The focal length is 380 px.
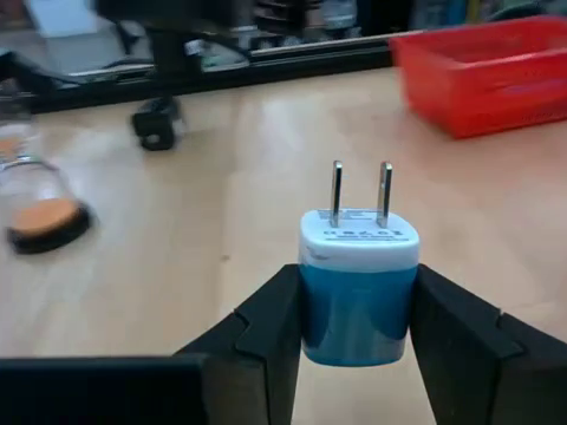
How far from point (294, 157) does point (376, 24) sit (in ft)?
6.24

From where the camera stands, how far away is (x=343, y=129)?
32.0 cm

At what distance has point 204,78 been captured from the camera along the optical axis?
445 millimetres

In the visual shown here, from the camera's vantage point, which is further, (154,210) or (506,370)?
(154,210)

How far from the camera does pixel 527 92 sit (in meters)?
0.25

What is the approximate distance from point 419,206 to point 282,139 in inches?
5.54

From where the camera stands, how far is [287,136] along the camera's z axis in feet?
1.05

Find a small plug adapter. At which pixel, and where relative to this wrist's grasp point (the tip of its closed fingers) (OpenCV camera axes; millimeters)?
(358, 266), offset (-3, -7, -23)

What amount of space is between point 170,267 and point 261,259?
4.7 cm

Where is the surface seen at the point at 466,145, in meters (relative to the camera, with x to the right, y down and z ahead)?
(0.133, -0.049, 0.268)

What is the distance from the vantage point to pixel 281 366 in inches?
2.88

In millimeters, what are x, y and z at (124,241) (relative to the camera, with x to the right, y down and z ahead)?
(-90, 16, 225)

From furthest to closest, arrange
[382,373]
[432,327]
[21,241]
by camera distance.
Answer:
[21,241]
[382,373]
[432,327]

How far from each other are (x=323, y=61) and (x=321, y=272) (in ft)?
1.34

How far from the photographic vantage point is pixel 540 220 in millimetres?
189

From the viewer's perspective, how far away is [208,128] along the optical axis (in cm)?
36.0

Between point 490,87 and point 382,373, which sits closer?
point 382,373

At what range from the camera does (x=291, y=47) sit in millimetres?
479
